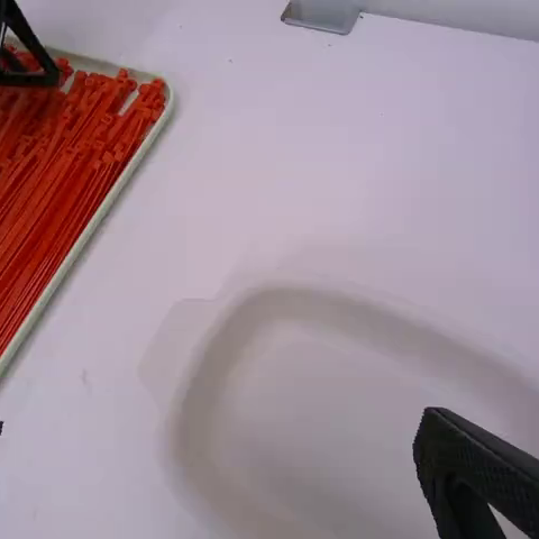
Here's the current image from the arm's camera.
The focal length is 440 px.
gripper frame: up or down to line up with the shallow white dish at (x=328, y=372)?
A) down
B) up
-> A
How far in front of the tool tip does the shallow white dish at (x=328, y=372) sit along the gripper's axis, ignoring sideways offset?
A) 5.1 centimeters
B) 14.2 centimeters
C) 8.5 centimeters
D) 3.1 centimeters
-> B
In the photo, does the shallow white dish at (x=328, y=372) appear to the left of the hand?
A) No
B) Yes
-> A
